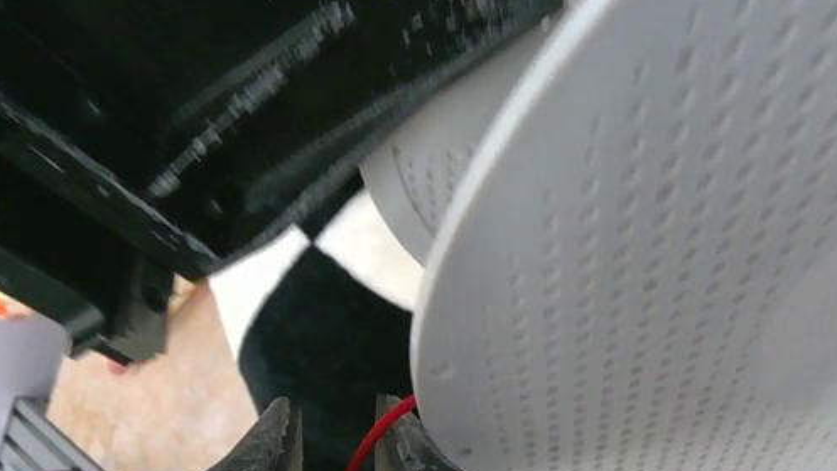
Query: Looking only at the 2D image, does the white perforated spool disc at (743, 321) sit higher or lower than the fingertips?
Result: higher
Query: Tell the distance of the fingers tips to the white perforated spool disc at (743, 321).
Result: 3.0 inches
